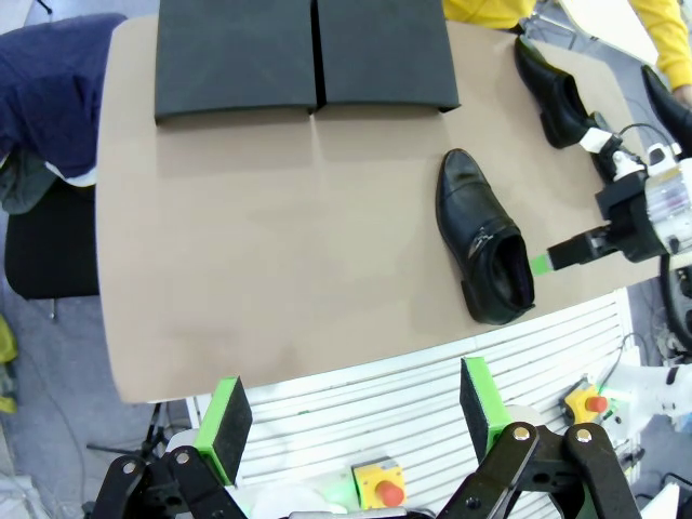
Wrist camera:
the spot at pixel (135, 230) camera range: 0.460 m
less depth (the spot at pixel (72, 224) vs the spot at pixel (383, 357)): the spot at pixel (383, 357)
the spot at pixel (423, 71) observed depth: 0.534 m
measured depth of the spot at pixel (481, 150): 0.628 m
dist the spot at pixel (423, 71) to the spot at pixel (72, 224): 0.919 m
